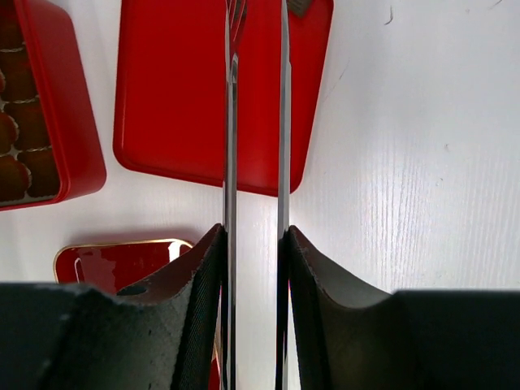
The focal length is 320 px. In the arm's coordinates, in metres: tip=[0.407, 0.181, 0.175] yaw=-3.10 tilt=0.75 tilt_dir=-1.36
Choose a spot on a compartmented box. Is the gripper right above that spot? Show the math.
Compartmented box: pixel (51, 158)
Where the gripper would land: (284, 191)
Gap right in the image ≈ -0.203 m
Gap up in the image ≈ 0.031 m
Image right, in the arm's axes = (cos(yaw), sin(yaw)) = (cos(-3.10), sin(-3.10)) = (-0.999, -0.042)
Image up, in the arm's axes = (-sin(yaw), cos(yaw)) = (0.042, -0.999)
Move = gap right · image right + gap up · image up = -0.203 · (-0.999, -0.042) + 0.031 · (0.042, -0.999) = (0.204, -0.022) m
New position = tip + move = (0.407, 0.181) + (0.204, -0.022) = (0.611, 0.159) m
Length of the move = √(0.204² + (-0.022)²) = 0.205 m
Lined up (within 0.02 m)? 0.205 ≥ 0.02, so no
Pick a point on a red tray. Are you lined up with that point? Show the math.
Red tray: pixel (171, 95)
Where the gripper would land: (284, 191)
Gap right in the image ≈ -0.107 m
Gap up in the image ≈ 0.090 m
Image right, in the arm's axes = (cos(yaw), sin(yaw)) = (cos(-3.10), sin(-3.10)) = (-0.999, -0.042)
Image up, in the arm's axes = (-sin(yaw), cos(yaw)) = (0.042, -0.999)
Move = gap right · image right + gap up · image up = -0.107 · (-0.999, -0.042) + 0.090 · (0.042, -0.999) = (0.111, -0.085) m
New position = tip + move = (0.407, 0.181) + (0.111, -0.085) = (0.518, 0.096) m
Length of the move = √(0.111² + (-0.085)²) = 0.140 m
Lined up (within 0.02 m)? 0.140 ≥ 0.02, so no
